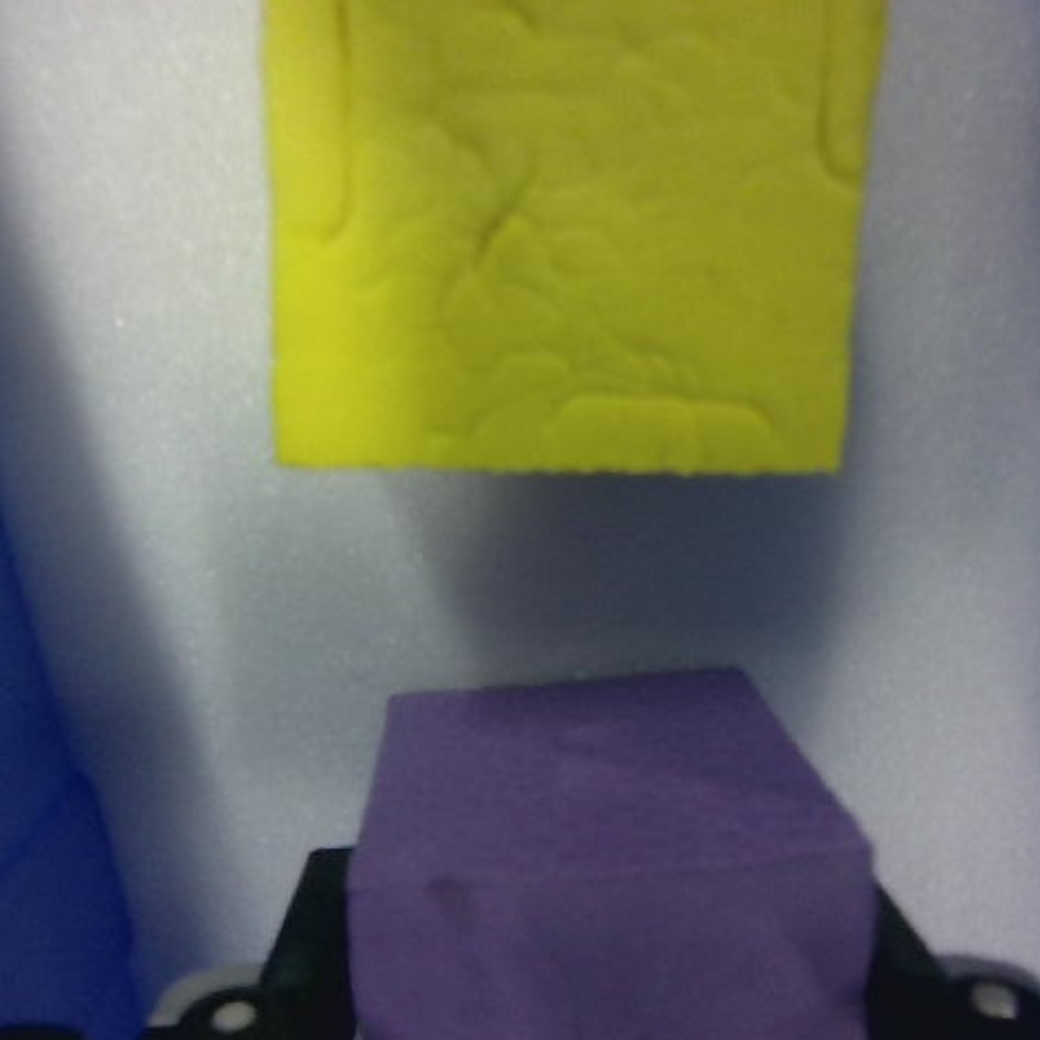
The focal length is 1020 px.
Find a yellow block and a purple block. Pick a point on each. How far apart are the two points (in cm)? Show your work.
Yellow block: pixel (570, 218), depth: about 9.7 cm
Purple block: pixel (607, 845), depth: about 11.1 cm
Offset across the image: about 6.4 cm
Depth offset = 11.1 - 9.7 = 1.4 cm
Straight-line distance = sqrt(offset across the image^2 + depth offset^2) = sqrt(6.4^2 + 1.4^2) = 6.6 cm
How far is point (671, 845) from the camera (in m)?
0.11
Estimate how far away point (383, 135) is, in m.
0.10
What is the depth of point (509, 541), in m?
0.17
